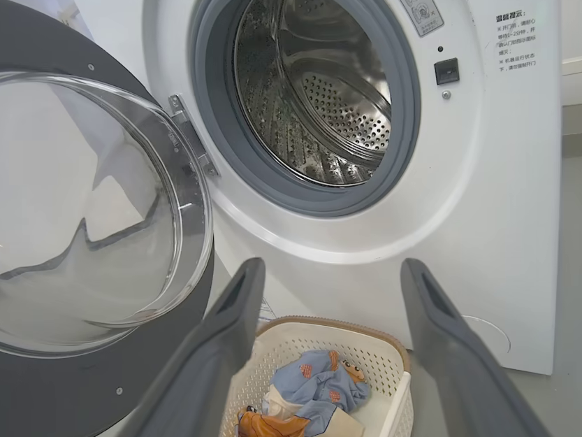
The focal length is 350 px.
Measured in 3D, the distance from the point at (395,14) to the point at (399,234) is 26.7 cm.
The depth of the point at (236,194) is 59.5 cm.
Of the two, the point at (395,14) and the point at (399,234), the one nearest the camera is the point at (395,14).
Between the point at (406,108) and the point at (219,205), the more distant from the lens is the point at (219,205).
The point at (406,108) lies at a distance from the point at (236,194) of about 33.1 cm.
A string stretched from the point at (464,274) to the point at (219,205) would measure 39.8 cm.
